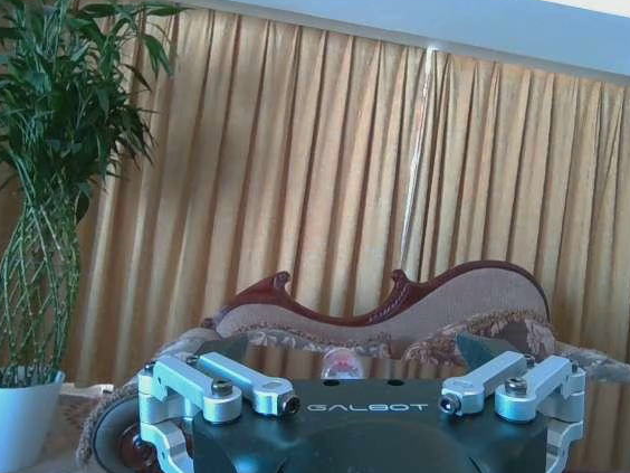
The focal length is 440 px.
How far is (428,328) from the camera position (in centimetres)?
205.4

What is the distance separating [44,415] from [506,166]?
2.800m

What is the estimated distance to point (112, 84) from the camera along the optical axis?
1956mm

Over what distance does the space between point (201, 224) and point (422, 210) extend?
133.5 centimetres

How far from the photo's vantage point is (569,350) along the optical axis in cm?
190.4

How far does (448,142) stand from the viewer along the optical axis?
274.3 cm

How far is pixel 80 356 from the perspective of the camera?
8.207 ft

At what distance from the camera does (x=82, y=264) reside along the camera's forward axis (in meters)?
2.490

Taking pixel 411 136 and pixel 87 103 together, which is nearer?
pixel 87 103

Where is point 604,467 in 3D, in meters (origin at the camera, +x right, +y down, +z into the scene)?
(0.357, 0.285, 0.523)

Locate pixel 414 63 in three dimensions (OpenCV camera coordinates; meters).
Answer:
(0.621, -1.074, 2.706)

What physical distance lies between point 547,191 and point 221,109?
2120 mm

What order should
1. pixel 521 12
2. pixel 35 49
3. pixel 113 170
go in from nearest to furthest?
pixel 35 49 < pixel 521 12 < pixel 113 170

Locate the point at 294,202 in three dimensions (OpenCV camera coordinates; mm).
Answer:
(-121, -200, 2635)

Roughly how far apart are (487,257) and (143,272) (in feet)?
6.743

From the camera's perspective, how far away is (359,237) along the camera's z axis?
2.680 meters

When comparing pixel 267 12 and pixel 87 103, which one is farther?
pixel 267 12

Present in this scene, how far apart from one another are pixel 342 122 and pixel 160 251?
131.6 cm

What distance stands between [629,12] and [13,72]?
8.736 feet

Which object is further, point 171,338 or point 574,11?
point 171,338

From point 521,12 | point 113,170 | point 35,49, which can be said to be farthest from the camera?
point 113,170

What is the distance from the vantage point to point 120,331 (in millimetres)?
2527

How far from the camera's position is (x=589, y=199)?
9.164ft
